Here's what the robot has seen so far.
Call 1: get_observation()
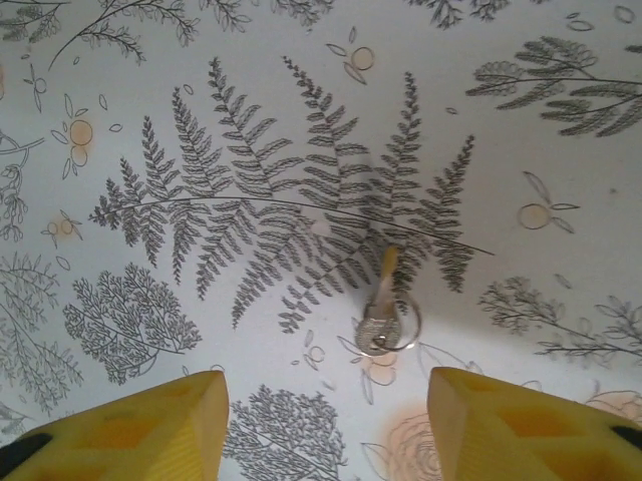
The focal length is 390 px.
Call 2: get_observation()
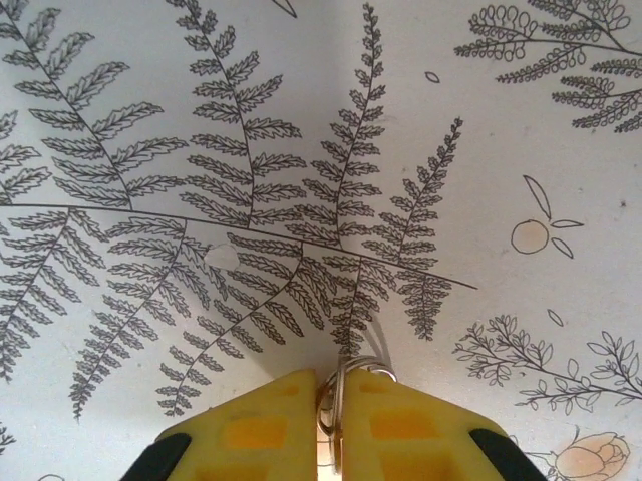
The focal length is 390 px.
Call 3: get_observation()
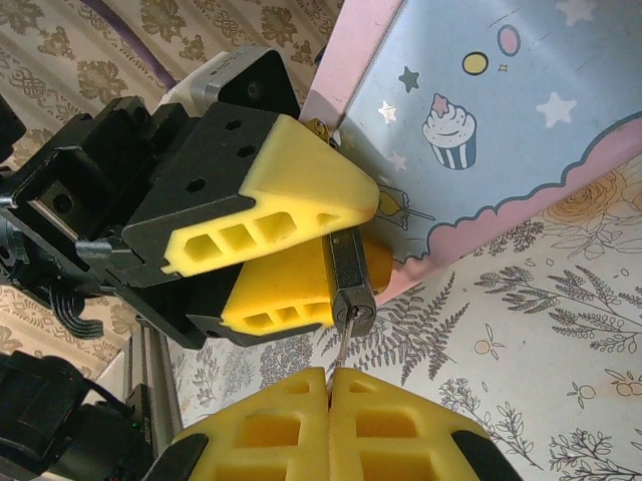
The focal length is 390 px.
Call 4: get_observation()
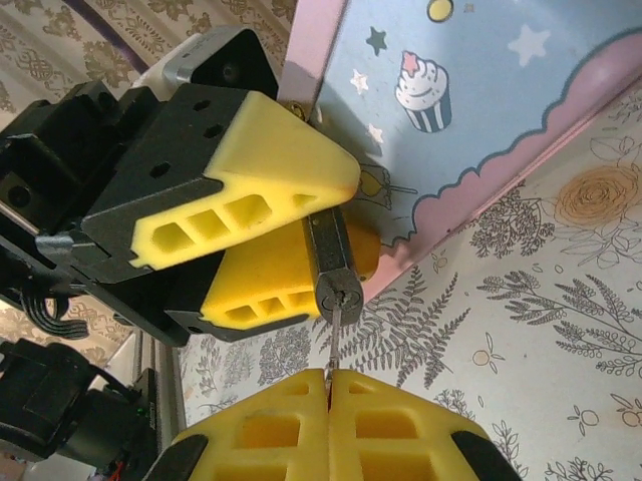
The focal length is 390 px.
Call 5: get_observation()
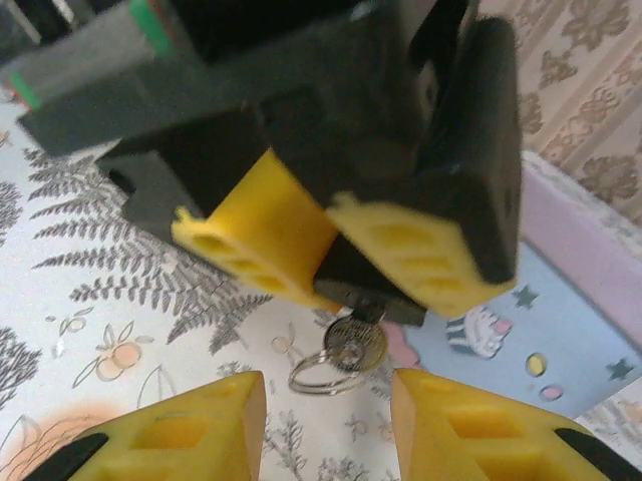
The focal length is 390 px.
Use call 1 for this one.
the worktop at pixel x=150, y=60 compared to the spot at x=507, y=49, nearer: spot at x=507, y=49
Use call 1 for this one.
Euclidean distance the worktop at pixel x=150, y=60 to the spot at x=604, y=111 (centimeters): 16
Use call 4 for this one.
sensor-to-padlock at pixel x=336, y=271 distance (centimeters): 10
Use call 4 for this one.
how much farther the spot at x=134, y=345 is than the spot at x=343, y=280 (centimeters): 52
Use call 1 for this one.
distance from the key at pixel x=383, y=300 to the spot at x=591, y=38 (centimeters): 10
